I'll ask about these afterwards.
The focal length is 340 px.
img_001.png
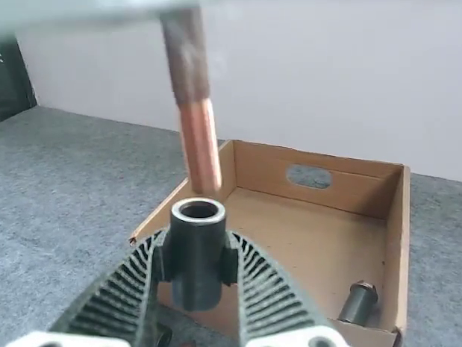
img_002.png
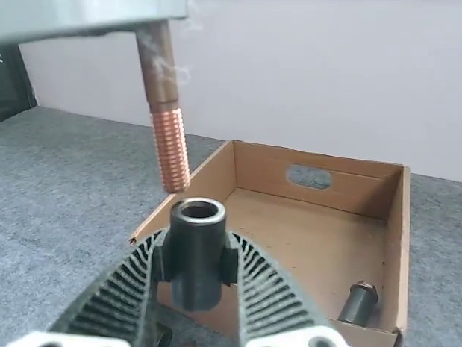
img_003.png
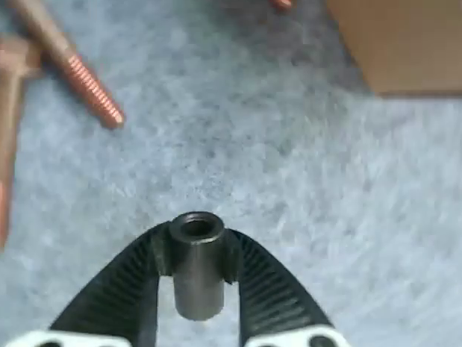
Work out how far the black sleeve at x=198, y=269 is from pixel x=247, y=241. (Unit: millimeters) about 19 mm
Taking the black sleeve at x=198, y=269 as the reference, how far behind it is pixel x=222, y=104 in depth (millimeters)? about 27 mm
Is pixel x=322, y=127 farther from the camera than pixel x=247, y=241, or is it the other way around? pixel x=322, y=127
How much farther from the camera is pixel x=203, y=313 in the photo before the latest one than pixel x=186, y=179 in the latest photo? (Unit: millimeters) 106 mm
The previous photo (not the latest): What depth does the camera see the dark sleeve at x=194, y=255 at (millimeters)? about 109 mm
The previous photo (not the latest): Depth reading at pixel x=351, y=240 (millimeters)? about 327 mm
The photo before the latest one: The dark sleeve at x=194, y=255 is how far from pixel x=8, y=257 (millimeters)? about 308 mm
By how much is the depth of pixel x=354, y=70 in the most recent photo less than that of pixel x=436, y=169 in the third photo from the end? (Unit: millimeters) 262 mm
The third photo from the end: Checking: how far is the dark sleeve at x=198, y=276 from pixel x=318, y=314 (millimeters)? about 43 mm
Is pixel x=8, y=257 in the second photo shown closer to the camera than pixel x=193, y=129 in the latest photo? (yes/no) no
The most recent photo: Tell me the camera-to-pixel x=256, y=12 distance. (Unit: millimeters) about 132 mm
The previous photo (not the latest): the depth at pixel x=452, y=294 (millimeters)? about 271 mm
